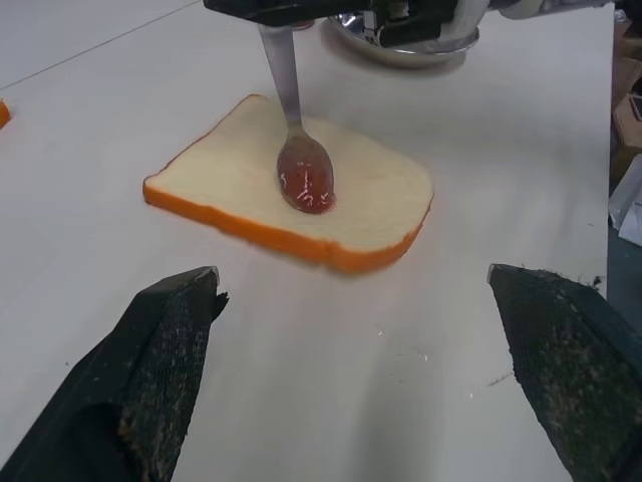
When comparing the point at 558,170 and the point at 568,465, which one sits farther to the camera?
the point at 558,170

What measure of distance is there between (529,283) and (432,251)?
5.11 inches

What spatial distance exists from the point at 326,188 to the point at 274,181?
0.031m

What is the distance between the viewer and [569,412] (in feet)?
0.229

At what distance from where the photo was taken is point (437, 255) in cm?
21.2

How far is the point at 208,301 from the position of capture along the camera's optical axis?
0.095m

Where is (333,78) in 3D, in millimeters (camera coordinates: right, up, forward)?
(11, 136, 325)

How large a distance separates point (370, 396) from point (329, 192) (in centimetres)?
10.3

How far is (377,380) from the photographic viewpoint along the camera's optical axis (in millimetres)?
165

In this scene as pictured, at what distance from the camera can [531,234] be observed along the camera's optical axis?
232mm

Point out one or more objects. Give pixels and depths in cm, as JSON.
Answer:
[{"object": "spoon", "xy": [300, 170], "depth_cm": 20.8}]

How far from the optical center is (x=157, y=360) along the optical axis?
0.066 meters

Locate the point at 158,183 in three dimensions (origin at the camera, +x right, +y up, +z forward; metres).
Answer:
(-0.086, 0.032, 0.210)

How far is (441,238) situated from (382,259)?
44mm

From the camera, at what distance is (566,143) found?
11.82 inches

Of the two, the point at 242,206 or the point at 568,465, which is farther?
the point at 242,206

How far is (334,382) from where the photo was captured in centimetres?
16.2

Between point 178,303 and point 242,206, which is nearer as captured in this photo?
point 178,303
